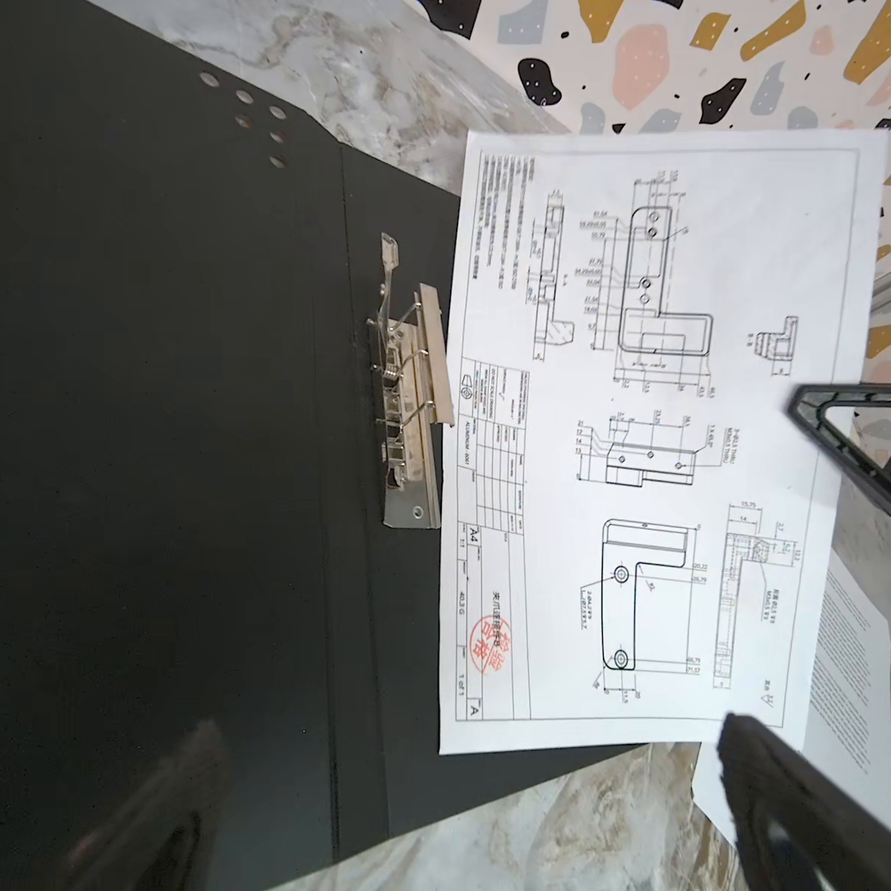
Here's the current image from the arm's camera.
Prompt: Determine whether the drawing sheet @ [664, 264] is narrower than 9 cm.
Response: No.

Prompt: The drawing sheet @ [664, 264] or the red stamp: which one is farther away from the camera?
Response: drawing sheet

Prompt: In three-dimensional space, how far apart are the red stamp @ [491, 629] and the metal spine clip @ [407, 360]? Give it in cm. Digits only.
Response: 12.4

